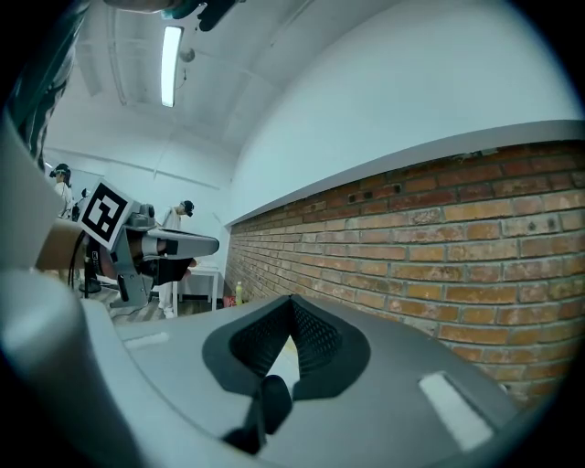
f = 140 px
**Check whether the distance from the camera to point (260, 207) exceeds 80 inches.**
no

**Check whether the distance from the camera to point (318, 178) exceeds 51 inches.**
no

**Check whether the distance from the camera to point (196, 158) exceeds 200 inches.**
no

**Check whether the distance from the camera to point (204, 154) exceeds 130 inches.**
no

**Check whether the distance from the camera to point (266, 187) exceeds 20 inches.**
yes

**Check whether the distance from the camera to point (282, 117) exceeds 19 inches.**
yes

